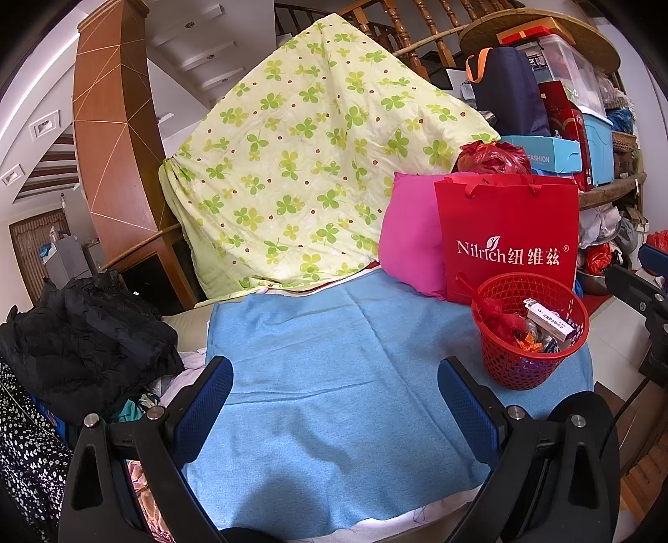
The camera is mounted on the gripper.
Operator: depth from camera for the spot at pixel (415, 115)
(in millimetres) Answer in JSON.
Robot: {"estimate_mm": 721}
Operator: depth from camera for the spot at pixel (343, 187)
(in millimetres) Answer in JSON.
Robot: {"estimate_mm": 1147}
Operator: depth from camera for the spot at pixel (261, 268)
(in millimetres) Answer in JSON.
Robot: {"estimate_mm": 1080}
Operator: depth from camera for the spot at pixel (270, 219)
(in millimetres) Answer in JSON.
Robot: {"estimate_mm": 1147}
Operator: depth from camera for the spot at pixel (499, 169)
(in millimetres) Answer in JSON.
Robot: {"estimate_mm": 511}
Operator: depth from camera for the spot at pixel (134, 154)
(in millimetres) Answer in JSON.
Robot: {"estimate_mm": 774}
